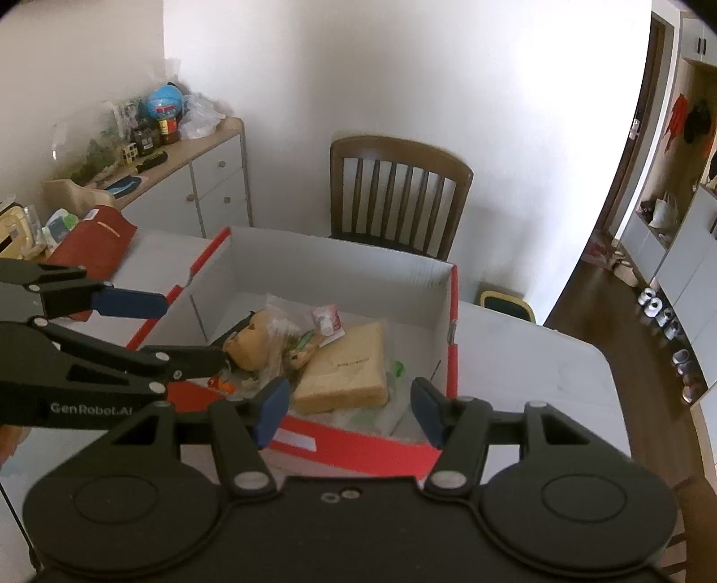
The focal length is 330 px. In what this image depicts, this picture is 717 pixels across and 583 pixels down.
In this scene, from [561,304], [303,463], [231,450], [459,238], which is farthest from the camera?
[561,304]

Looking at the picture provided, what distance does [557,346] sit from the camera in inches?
16.11

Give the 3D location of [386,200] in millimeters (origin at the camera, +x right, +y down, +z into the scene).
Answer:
(112, -351, 1070)

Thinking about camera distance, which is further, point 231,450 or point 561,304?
point 561,304

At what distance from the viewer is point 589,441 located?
61 millimetres

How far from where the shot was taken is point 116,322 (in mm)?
393

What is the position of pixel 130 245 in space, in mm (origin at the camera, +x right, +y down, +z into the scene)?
(-419, -115, 522)

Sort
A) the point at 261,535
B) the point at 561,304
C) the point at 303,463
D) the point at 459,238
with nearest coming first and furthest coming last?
the point at 261,535, the point at 303,463, the point at 459,238, the point at 561,304

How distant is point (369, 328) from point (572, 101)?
3.113 feet

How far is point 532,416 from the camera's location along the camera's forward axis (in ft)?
0.257

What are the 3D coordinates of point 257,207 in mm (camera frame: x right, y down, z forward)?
(-371, -387, 1232)

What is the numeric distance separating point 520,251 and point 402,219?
0.446 metres

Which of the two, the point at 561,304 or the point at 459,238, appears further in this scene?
the point at 561,304

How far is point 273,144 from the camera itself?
1038mm

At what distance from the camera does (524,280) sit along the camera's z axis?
1158mm

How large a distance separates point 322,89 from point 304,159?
10.10 inches

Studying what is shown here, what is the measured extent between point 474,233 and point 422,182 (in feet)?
0.871

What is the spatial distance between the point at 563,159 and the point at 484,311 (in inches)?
29.68

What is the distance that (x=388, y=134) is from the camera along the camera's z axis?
0.936m

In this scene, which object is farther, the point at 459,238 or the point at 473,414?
the point at 459,238

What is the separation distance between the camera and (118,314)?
6.87 inches

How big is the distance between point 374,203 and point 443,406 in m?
1.060

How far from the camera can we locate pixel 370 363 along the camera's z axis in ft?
0.928
